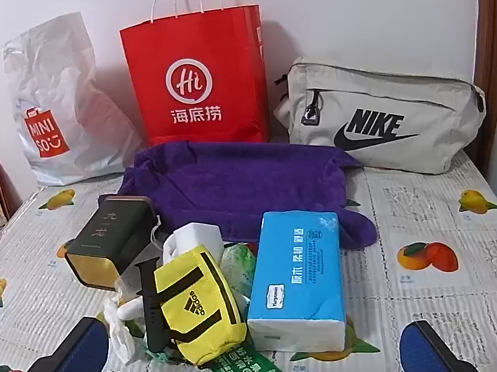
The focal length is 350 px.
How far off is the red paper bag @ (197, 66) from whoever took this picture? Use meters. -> 0.539 meters.
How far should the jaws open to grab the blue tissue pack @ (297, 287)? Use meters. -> 0.083 meters.
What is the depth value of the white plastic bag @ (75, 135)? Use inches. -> 21.5 inches.
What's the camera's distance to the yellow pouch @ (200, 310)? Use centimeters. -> 31.8 centimeters.
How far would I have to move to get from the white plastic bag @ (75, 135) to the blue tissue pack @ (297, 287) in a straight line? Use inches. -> 18.8 inches.
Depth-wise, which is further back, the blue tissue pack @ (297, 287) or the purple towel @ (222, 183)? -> The purple towel.
